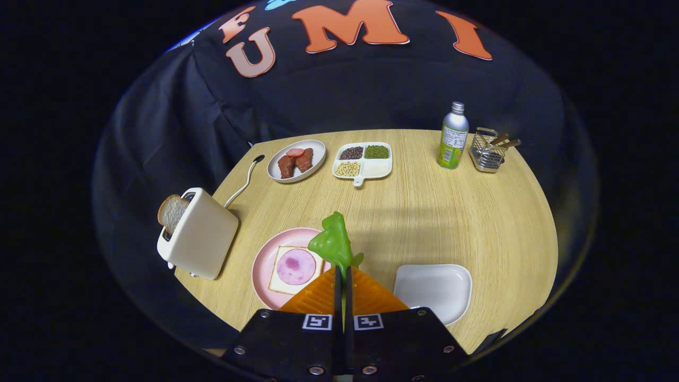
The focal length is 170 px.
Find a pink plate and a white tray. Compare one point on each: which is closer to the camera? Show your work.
Pink plate: at (295, 236), depth ≈ 34.6 cm
White tray: at (375, 167), depth ≈ 43.9 cm
Comparison: 34.6 < 43.9
Closer: pink plate
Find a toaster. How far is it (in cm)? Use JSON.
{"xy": [210, 220], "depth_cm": 32.2}
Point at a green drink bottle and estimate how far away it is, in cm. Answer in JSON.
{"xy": [456, 125], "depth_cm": 28.2}
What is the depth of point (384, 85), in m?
0.49
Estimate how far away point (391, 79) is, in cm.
46.1
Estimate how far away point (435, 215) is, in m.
0.33
